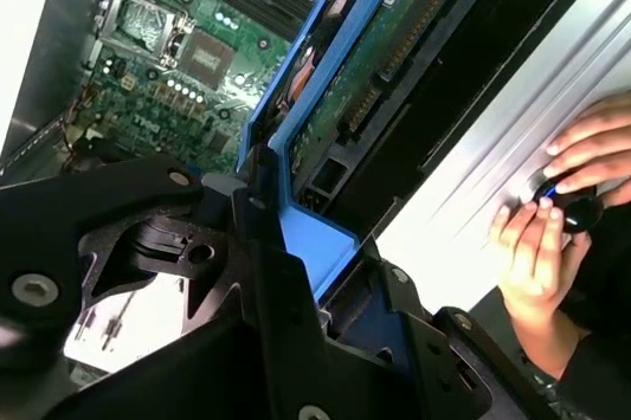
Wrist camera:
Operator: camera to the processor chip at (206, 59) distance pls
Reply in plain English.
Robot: The processor chip at (206, 59) sits about 42 cm away.
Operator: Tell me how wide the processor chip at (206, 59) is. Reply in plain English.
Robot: 4 cm, roughly.
